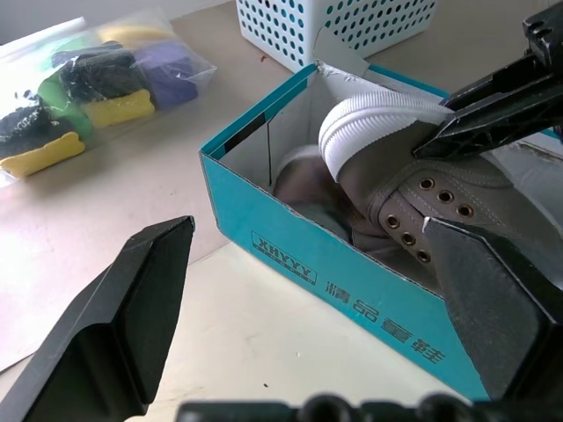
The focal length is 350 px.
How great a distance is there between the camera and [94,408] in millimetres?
61

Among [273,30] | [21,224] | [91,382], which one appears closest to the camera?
[91,382]

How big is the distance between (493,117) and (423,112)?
31 millimetres

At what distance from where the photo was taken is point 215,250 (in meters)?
0.28

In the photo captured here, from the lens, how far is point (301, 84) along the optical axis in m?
0.27

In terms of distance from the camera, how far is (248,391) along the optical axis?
0.21 metres

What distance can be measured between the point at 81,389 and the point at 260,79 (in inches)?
16.59

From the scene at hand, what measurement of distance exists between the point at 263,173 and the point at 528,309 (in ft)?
0.79

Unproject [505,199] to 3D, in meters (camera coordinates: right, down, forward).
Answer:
(0.111, -0.007, 0.171)

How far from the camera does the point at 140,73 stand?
14.03 inches

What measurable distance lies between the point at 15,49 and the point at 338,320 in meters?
0.42

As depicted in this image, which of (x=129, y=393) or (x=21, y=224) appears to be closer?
(x=129, y=393)

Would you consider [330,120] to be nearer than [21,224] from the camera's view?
Yes

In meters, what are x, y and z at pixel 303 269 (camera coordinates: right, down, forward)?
(0.014, 0.037, 0.232)

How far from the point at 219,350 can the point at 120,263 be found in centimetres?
17.8

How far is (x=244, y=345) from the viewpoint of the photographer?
0.764ft

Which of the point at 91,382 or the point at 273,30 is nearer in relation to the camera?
the point at 91,382

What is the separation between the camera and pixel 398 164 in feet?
0.62

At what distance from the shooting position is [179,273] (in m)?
0.09

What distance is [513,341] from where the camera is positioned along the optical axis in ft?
0.22

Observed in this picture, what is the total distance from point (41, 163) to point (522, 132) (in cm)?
38.4

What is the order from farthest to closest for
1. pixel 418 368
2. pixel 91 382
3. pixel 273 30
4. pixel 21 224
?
pixel 273 30 > pixel 21 224 > pixel 418 368 > pixel 91 382

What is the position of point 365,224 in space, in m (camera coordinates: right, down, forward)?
(0.054, 0.007, 0.224)
